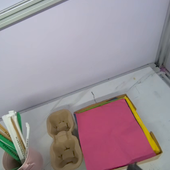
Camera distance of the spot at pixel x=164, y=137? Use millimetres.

The spot at pixel x=164, y=137 sits about 477 millimetres away.

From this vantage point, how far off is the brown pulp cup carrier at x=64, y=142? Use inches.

18.1 inches.

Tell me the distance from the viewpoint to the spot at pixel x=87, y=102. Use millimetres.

Around 606 millimetres.

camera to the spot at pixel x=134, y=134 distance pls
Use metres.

Roughly 0.443 metres.

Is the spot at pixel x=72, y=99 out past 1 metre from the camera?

No

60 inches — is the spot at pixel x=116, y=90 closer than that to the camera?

Yes

